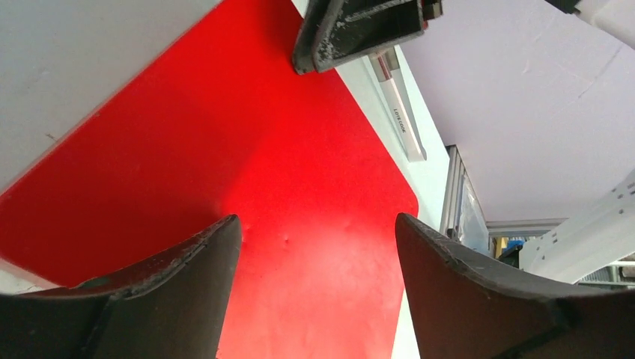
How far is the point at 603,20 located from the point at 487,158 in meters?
0.523

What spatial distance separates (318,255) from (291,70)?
0.115m

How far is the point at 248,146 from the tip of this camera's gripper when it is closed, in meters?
0.051

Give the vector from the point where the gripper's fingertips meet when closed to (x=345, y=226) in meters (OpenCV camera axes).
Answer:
(0.020, 0.014, 0.072)

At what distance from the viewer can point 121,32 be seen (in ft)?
0.606

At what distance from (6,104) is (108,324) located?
0.473 ft

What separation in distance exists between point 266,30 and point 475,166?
687 mm

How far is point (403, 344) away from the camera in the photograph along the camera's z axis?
403mm

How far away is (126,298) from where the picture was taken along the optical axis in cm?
6.3

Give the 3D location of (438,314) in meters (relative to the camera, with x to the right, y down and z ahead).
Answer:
(0.035, 0.040, 0.095)

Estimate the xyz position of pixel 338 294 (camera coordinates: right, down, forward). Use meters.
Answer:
(0.012, 0.072, 0.204)

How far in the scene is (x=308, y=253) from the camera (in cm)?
18.8

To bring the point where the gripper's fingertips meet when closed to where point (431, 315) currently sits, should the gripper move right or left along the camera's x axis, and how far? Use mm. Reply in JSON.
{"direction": "right", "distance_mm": 38}

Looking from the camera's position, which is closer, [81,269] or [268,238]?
[81,269]

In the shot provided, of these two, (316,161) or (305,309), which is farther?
(316,161)

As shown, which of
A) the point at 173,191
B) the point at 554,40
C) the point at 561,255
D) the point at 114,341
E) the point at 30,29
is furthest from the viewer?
the point at 554,40

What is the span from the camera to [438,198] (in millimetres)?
588

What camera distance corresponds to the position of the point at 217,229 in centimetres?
12.0

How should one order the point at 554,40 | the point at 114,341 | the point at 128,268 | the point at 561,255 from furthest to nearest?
the point at 554,40
the point at 561,255
the point at 128,268
the point at 114,341

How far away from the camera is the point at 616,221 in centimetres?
34.3

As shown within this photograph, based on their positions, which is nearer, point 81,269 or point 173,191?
point 81,269

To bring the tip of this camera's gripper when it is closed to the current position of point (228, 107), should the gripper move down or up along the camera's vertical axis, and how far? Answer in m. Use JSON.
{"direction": "up", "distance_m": 0.054}

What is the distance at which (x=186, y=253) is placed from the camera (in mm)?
95

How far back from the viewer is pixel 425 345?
107 mm

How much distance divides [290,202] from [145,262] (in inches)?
3.87

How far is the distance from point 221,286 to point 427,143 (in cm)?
52.0

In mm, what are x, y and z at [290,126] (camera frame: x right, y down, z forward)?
(-17, -32, 192)
